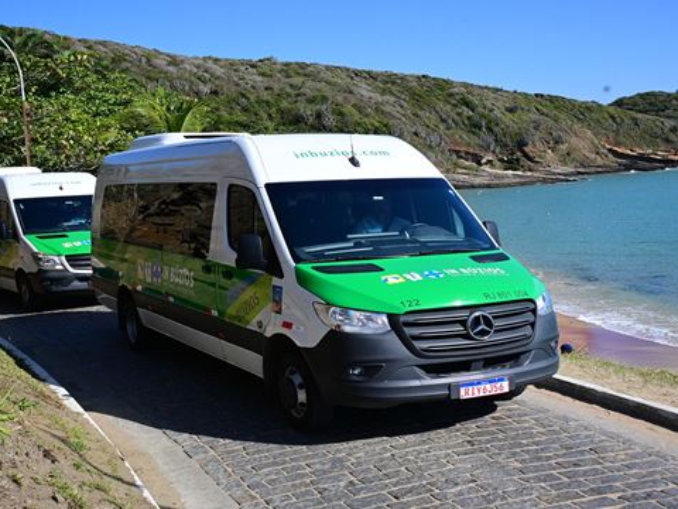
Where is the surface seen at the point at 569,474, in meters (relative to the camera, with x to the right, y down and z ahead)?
(1.63, 1.55, 6.24)

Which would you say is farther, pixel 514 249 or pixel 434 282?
pixel 514 249

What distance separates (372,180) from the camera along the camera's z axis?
8.21 metres

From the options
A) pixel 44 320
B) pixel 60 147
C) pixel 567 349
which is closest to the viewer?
pixel 567 349

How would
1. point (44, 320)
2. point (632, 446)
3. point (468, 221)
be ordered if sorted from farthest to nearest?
point (44, 320), point (468, 221), point (632, 446)

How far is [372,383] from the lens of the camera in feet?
22.1

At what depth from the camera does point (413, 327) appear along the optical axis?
22.1 feet

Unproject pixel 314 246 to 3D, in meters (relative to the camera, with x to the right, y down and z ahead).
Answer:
(-0.21, -0.07, 7.53)

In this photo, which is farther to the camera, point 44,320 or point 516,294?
point 44,320

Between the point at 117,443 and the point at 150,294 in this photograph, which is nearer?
the point at 117,443

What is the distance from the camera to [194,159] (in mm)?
9299

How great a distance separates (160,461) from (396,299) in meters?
2.27

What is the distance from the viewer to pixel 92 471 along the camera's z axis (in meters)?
5.74

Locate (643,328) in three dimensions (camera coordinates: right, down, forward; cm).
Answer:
(623, 152, 1806)

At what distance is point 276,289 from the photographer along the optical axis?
24.4ft

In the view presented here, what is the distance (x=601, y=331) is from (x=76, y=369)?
10612 millimetres

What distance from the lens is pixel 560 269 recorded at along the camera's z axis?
30.9 metres

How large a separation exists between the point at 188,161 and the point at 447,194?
112 inches

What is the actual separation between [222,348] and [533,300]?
3.09m

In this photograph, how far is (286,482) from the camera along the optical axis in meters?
6.32

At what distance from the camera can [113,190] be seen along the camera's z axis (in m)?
11.8

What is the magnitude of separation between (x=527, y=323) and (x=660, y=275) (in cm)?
2286

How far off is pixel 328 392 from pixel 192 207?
3102 mm
